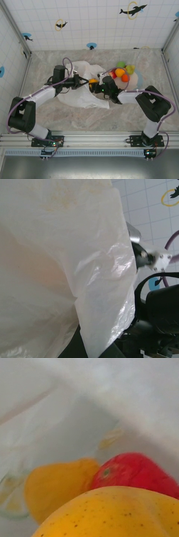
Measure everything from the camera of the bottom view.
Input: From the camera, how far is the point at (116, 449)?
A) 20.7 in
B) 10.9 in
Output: B) 10.9 in
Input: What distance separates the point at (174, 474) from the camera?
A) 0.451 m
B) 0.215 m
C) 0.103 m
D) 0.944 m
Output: B) 0.215 m
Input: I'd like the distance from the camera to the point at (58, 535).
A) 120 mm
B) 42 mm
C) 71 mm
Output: C) 71 mm
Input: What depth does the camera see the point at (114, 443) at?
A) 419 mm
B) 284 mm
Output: B) 284 mm
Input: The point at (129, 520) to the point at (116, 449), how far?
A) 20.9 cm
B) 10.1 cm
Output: A) 20.9 cm
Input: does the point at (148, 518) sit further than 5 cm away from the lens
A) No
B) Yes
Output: B) Yes
